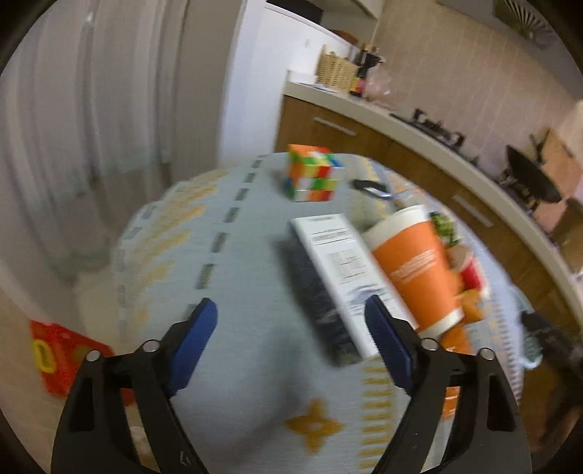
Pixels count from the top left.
Depth of the point at (x=375, y=121) from the viewer, in cm? A rough figure will do. Just the number.
53
Depth of the point at (x=306, y=351) from the viewer, in cm? A rough figure will do. Just the number.
16
Depth of the point at (x=422, y=309) from the viewer, in cm? A rough figure will do. Just the number.
17
